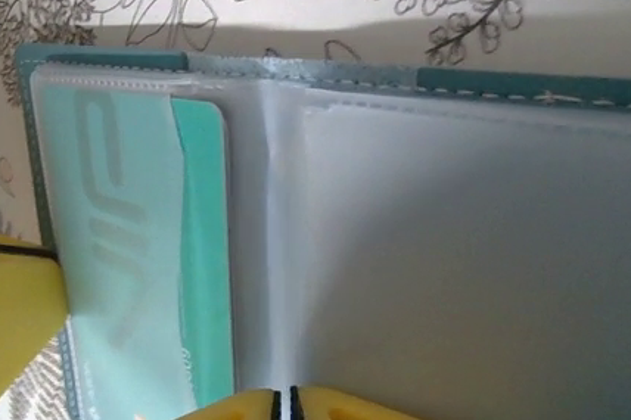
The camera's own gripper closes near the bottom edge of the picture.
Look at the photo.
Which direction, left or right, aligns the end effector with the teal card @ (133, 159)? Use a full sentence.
Relative to the gripper, the teal card @ (133, 159) is on the left.
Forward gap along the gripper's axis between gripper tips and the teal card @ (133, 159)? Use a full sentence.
Measured along the approach axis, the fingertips are short of the teal card @ (133, 159) by 27 millimeters.
